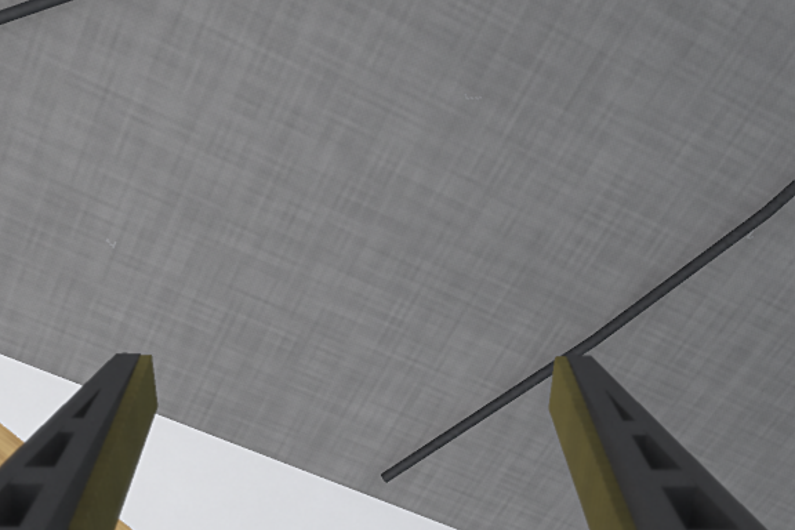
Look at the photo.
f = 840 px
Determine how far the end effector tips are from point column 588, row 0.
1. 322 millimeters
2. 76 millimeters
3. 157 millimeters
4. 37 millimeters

3

